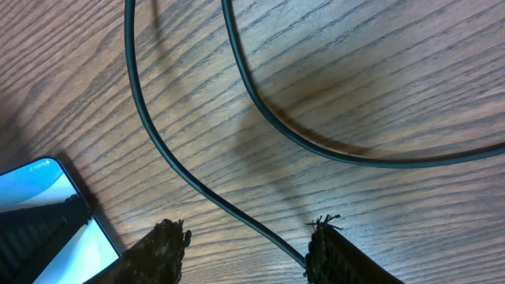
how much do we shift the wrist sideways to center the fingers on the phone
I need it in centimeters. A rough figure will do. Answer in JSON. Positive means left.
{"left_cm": 16}

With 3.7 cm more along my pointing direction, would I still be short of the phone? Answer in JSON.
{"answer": true}

